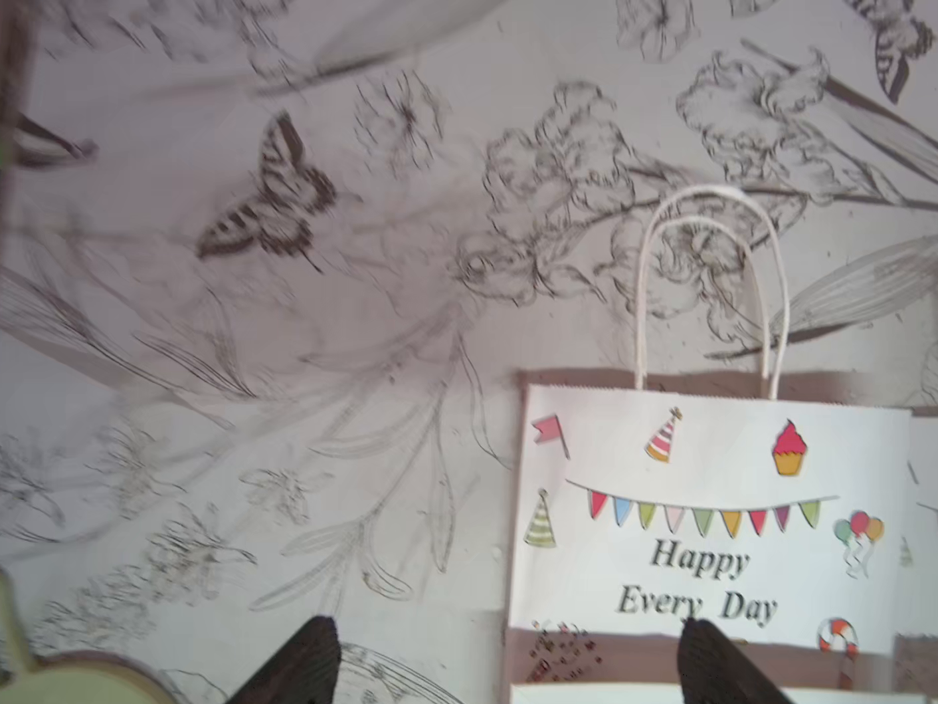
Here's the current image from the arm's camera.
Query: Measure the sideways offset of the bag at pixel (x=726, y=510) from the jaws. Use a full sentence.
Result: To be in line with the bag at pixel (x=726, y=510), the fingertips should slide 121 mm right.
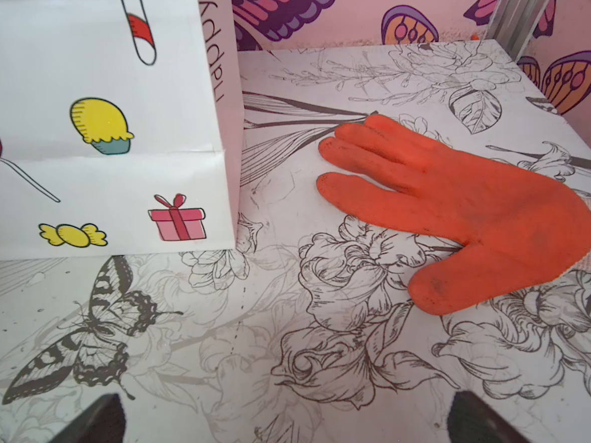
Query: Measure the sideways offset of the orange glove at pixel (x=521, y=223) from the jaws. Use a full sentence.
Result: To be in line with the orange glove at pixel (x=521, y=223), the fingertips should slide 149 mm right.
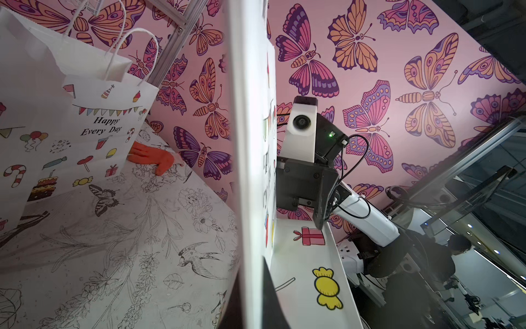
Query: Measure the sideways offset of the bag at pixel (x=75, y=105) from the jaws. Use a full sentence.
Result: To be in line with the bag at pixel (x=75, y=105), the fingertips should slide 282 mm left.
